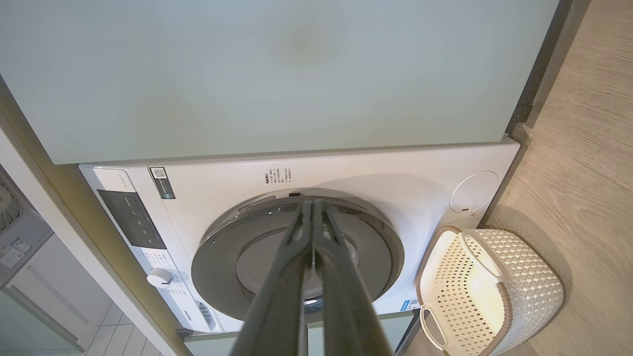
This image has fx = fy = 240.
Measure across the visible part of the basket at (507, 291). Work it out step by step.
Physical span ~ 31.6 cm
Endpoints: (417, 291), (563, 291)
Span in pixels = 563 - 417 = 146 px
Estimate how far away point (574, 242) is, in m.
0.390
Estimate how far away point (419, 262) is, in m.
0.632
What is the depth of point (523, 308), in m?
0.374
